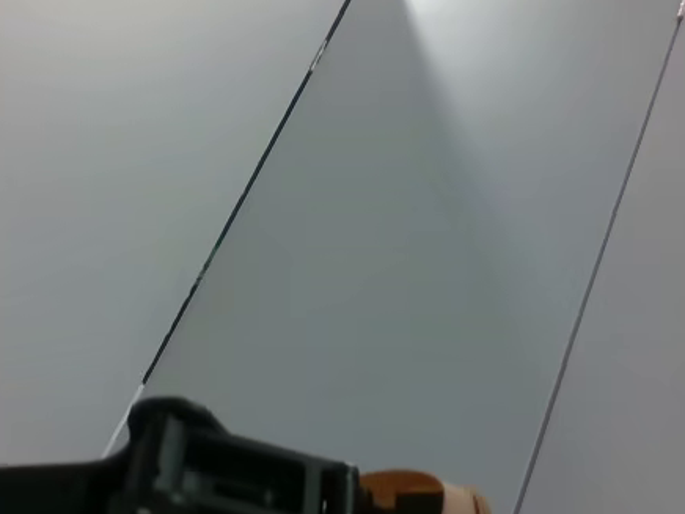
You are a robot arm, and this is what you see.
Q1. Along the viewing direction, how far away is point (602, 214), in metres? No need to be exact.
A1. Estimated at 0.72 m.

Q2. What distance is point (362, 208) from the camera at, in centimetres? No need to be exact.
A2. Estimated at 88 cm.

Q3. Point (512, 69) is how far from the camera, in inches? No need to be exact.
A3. 35 in, roughly.

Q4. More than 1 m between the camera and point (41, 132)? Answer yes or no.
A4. no

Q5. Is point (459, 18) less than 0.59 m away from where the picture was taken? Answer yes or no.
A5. no

